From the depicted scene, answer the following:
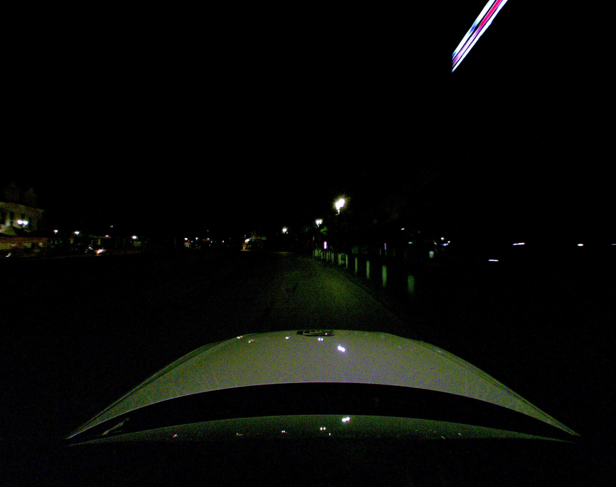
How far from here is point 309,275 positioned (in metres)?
11.5

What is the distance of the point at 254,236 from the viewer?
71.0m

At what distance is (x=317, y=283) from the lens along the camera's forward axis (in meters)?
9.27

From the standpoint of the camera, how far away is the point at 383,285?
24.9ft

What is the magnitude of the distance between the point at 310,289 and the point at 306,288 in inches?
13.6

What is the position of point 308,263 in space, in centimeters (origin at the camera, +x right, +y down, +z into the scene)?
(-31, 169, 1874)

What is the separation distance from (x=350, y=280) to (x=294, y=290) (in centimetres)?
305

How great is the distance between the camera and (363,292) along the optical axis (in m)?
7.30

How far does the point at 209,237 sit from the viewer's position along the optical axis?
66157 mm

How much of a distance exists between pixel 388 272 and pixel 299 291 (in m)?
5.56

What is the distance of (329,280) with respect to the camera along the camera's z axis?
393 inches

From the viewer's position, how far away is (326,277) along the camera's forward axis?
10.9 m

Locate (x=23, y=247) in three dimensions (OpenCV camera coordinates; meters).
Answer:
(-31.80, 0.56, 25.42)

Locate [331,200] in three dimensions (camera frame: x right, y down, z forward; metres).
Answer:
(2.80, -5.90, 33.34)

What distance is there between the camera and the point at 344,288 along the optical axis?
317 inches

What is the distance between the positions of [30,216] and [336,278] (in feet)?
174

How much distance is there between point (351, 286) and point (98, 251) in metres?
63.1
